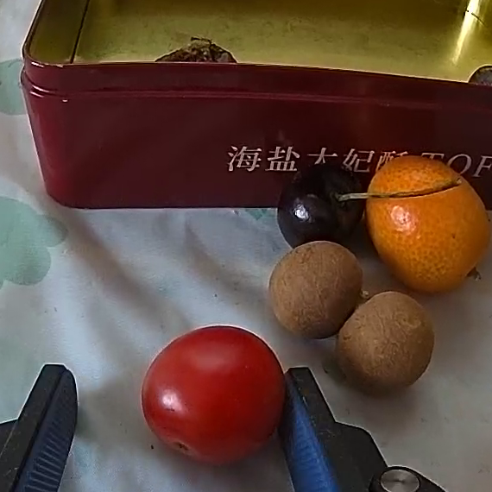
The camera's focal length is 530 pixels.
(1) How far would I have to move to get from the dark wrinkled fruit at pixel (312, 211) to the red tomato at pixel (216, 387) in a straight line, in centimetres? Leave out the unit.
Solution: 6.0
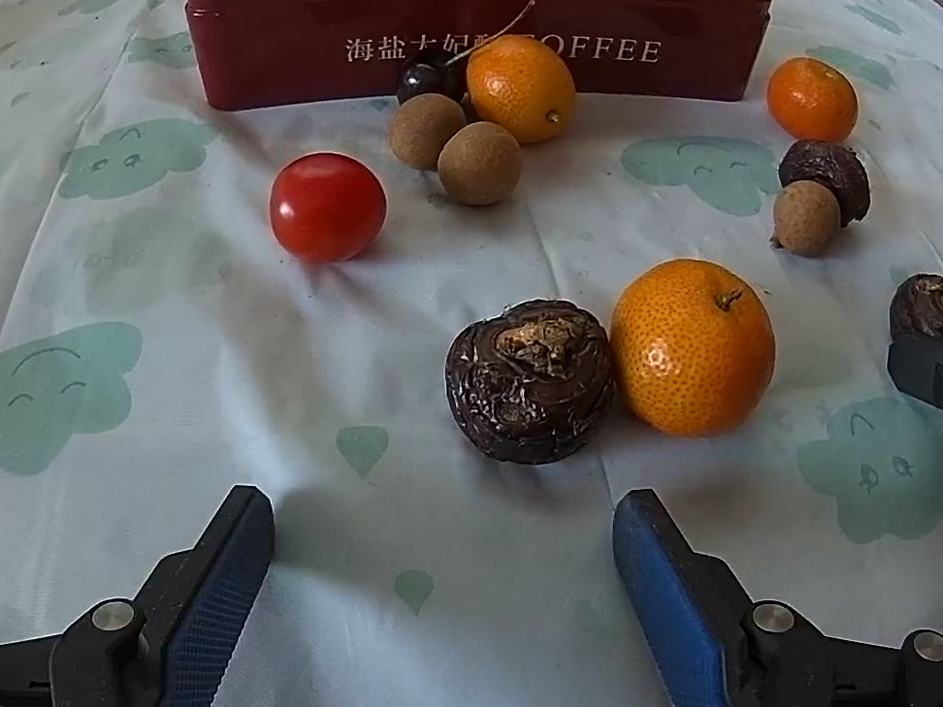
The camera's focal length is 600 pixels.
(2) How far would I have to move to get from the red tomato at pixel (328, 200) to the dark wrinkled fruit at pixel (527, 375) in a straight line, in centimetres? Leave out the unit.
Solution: 6.8
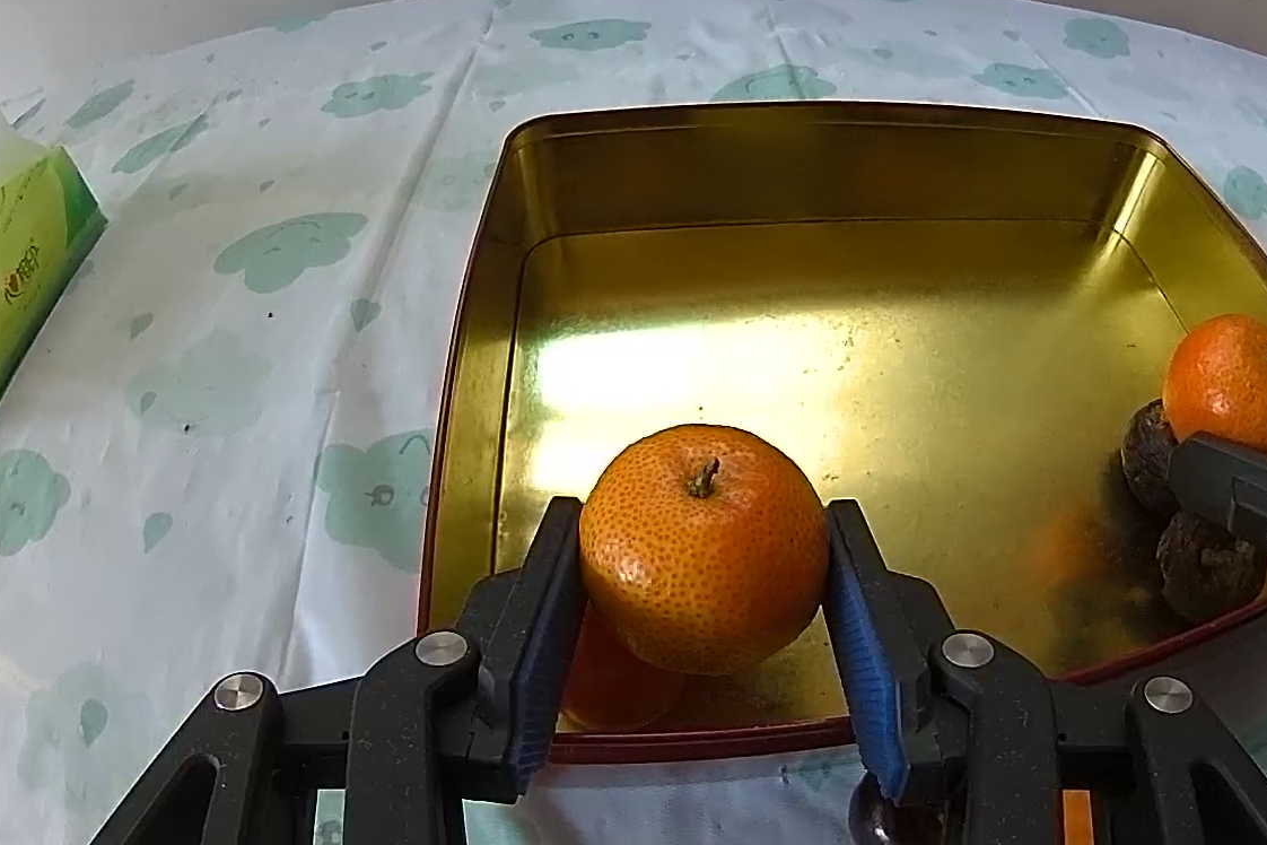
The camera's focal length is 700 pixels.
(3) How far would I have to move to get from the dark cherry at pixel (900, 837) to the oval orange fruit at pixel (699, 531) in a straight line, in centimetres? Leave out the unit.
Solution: 7.4
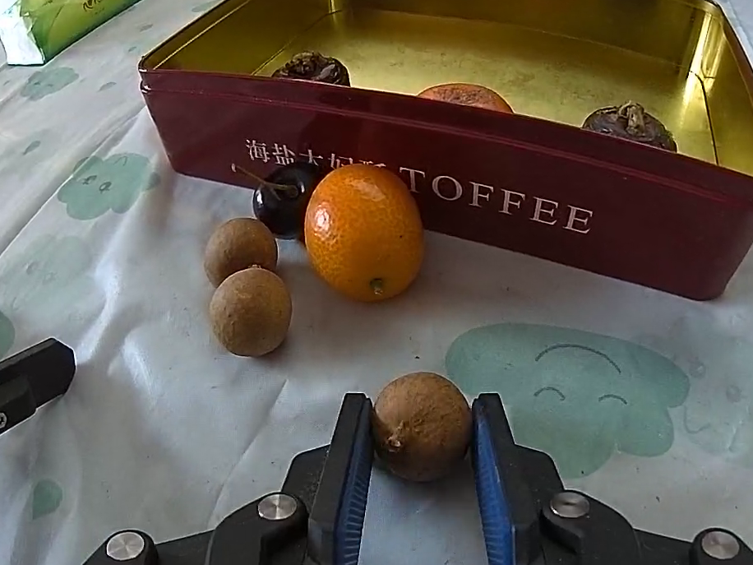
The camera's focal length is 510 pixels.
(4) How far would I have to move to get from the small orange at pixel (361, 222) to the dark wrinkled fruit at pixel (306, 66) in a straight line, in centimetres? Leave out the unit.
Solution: 10.4
